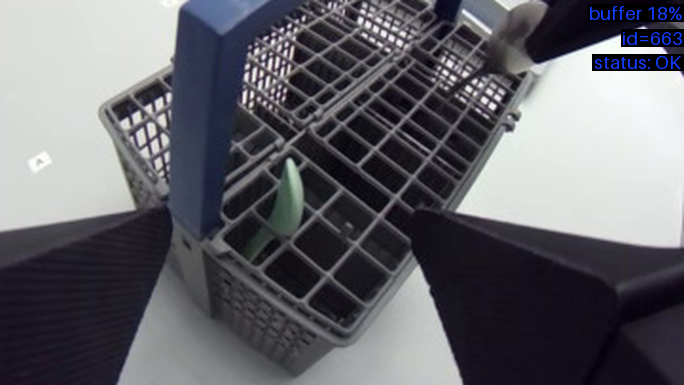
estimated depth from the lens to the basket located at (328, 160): 189 mm
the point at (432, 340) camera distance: 276 mm
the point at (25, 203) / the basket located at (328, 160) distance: 230 mm
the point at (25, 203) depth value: 250 mm
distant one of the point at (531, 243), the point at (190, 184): The point at (190, 184)
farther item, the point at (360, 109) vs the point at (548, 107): The point at (548, 107)
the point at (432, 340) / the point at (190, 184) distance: 211 mm
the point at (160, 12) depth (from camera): 391 mm
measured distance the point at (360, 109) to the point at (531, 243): 146 mm
